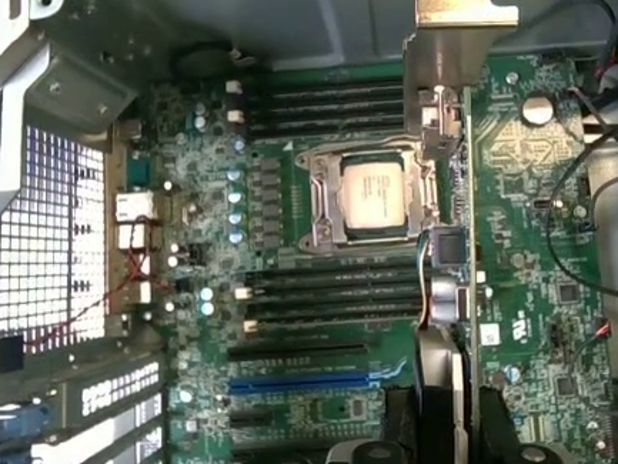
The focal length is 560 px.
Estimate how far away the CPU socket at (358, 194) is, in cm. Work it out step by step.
Physical size ~ 8.2 cm
Edges: (312, 199), (435, 188)
Apparent size = sqrt((435 - 312)**2 + (199 - 188)**2) = 123 px
Depth = focal length * physical size / apparent size = 560 * 8.2 / 123 = 37.3 cm
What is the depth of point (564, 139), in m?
0.376
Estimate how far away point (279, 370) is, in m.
0.363
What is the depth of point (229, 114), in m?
0.368
